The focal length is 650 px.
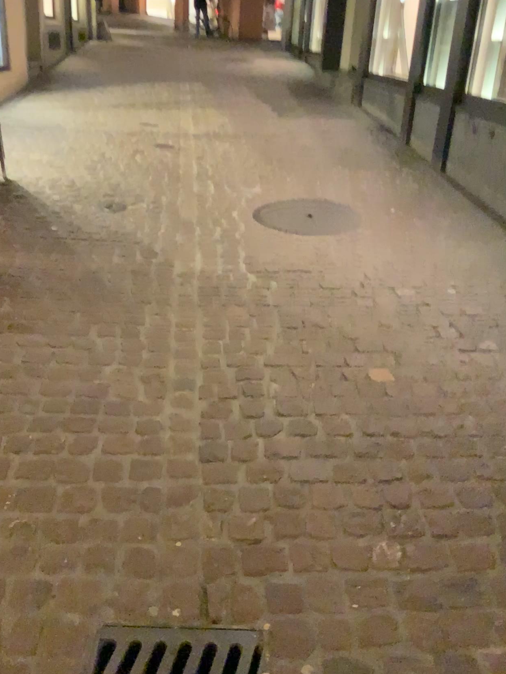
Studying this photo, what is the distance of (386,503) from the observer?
5.98 ft

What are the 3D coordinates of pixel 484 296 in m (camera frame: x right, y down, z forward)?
(1.10, -0.19, 3.09)

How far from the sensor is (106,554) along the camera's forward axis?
5.35 ft

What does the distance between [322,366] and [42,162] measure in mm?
3213

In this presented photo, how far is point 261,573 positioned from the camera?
5.31ft

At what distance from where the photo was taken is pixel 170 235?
3.67 m

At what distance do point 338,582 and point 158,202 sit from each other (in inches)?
122

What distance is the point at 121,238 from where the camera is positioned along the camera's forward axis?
3.56 metres

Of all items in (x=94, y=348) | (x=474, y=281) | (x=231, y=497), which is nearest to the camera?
(x=231, y=497)

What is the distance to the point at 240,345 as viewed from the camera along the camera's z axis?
2.60m

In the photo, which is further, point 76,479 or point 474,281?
point 474,281

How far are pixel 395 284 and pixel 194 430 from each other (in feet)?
4.93

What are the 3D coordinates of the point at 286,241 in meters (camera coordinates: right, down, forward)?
(0.19, -0.54, 3.66)

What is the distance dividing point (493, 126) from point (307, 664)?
3.97 m

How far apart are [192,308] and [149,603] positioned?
5.02 ft

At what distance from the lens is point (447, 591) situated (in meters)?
1.57

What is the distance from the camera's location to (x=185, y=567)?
163cm

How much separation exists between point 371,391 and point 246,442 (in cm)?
54

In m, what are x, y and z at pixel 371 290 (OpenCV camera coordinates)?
(0.57, -0.22, 3.10)

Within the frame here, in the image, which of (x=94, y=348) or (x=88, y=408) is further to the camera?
(x=94, y=348)

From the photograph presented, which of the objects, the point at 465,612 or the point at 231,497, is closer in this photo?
the point at 465,612

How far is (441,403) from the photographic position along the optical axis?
227cm

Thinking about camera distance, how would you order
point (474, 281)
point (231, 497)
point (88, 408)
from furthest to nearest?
point (474, 281), point (88, 408), point (231, 497)
